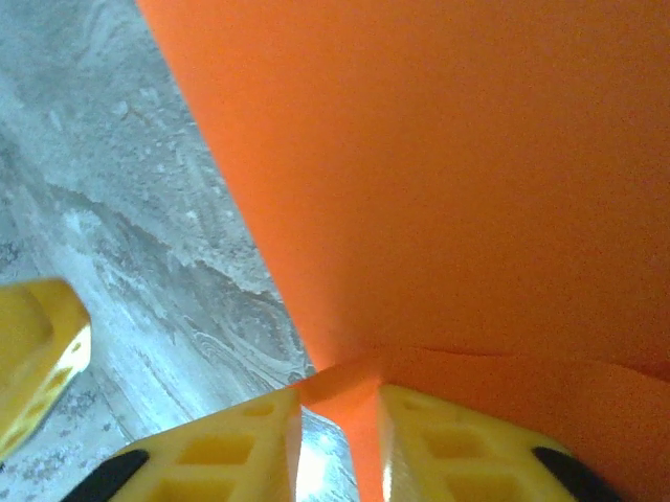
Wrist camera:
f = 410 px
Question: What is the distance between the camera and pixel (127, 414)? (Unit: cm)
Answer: 48cm

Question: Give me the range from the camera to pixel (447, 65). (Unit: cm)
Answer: 5cm

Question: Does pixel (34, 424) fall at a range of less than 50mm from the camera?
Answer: no

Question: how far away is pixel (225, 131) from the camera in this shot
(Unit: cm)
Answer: 9cm

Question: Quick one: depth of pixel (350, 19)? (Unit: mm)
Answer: 60mm

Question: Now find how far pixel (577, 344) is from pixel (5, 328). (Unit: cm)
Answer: 11cm

